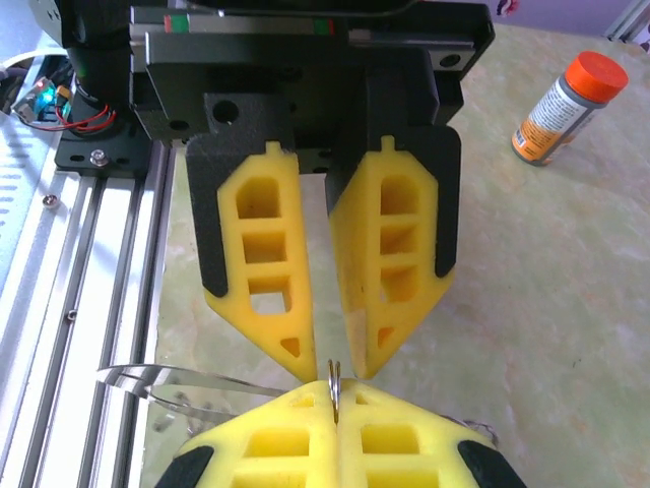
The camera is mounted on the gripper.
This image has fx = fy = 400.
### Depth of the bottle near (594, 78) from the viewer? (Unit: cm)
35.2 centimeters

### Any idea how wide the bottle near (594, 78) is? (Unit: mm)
50 millimeters

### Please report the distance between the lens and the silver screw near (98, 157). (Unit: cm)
32.1 centimeters

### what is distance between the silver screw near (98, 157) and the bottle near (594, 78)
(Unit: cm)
43.7 centimeters

